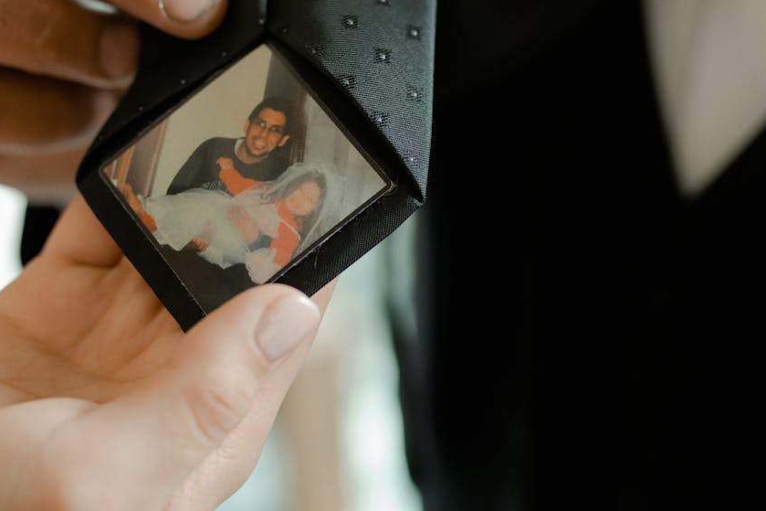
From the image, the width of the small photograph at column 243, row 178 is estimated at 5 cm.
